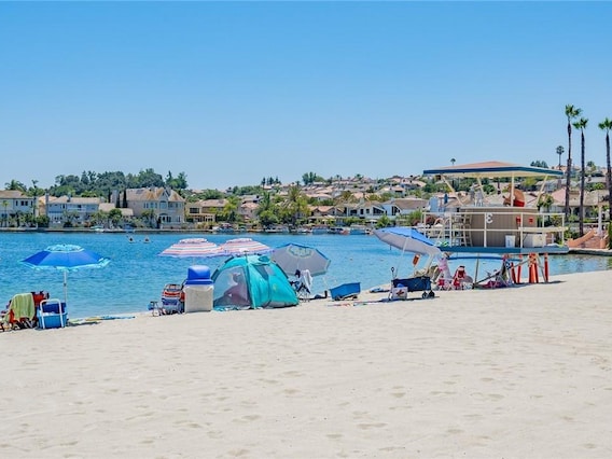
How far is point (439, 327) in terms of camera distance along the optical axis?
50.6 feet

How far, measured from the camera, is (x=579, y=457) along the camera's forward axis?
279 inches

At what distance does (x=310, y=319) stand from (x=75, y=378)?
722 cm

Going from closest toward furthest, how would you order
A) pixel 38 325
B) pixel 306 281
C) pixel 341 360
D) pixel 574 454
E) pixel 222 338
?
pixel 574 454 < pixel 341 360 < pixel 222 338 < pixel 38 325 < pixel 306 281

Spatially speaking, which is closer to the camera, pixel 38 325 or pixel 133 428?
pixel 133 428

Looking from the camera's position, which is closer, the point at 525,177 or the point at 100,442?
the point at 100,442

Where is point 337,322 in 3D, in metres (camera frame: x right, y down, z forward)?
(0.72, 2.12, 16.51)

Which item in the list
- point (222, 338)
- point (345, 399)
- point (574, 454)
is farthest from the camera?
point (222, 338)

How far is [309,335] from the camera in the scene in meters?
14.5

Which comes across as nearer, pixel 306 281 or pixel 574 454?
pixel 574 454

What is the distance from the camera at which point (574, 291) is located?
2307cm

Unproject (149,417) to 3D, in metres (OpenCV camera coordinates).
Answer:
(-1.86, 2.24, 8.69)

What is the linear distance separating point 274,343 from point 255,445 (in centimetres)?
608

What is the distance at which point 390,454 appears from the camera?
7236 millimetres

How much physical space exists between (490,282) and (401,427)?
18191 mm

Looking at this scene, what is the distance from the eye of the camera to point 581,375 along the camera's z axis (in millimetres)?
10439

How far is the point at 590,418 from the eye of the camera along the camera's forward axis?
27.4ft

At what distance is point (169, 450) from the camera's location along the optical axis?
24.4 ft

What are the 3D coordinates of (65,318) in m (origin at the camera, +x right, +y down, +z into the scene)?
(-5.64, 2.08, 17.15)

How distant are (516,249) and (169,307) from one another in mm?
11845

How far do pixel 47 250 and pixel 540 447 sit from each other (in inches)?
560

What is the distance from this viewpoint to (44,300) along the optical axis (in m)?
17.1

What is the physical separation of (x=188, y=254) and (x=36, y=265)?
5221 millimetres
